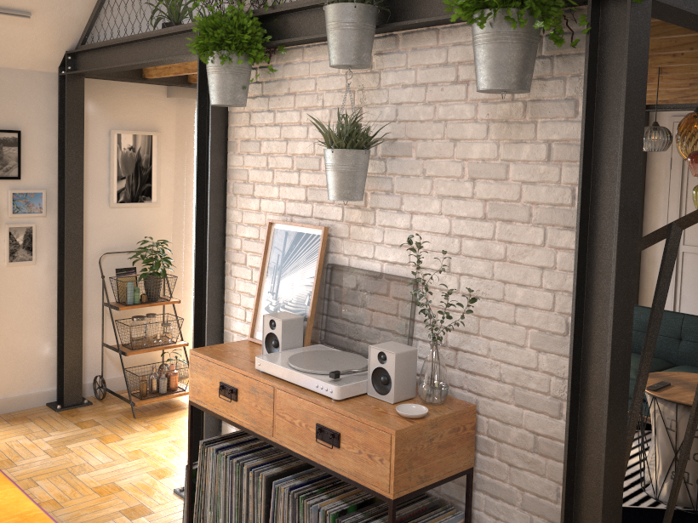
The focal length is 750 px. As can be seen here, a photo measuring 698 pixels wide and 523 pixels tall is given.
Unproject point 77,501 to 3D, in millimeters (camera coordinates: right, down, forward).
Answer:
(-1425, 1253, 4020)

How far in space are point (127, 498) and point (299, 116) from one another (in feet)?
7.33

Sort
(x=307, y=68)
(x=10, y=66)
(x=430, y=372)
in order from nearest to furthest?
(x=430, y=372), (x=307, y=68), (x=10, y=66)

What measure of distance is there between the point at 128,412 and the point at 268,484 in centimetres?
262

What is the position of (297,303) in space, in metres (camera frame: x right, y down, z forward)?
(-0.23, 0.18, 3.39)

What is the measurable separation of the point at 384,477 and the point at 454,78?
4.71 ft

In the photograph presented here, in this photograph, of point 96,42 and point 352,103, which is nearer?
point 352,103

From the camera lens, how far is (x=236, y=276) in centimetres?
389

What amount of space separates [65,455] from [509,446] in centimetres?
299

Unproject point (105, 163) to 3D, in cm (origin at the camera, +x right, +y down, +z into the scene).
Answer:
(-181, -72, 552)

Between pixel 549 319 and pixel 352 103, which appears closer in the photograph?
pixel 549 319

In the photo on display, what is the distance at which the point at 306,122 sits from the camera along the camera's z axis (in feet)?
11.2

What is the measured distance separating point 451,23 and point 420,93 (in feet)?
0.97

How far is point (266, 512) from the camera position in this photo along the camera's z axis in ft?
10.1

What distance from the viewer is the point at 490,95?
266 cm

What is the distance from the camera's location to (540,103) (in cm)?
252

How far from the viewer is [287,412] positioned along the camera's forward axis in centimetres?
290

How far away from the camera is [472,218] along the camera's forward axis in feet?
9.07

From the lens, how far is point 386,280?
3093 mm

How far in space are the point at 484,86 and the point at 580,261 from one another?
63 centimetres

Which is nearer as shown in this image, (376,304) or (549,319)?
(549,319)

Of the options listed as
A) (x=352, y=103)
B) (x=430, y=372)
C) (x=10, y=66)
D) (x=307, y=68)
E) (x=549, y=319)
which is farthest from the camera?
(x=10, y=66)

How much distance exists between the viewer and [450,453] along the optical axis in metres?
2.71
